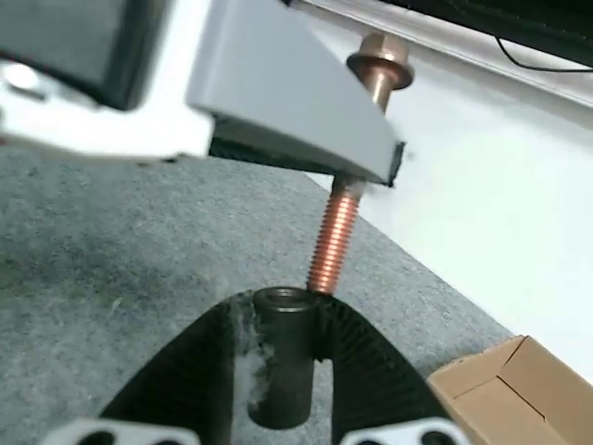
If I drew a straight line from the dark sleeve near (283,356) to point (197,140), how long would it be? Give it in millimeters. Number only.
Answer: 64
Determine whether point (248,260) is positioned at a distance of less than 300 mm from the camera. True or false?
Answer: False.
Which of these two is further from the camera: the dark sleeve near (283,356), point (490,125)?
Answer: point (490,125)
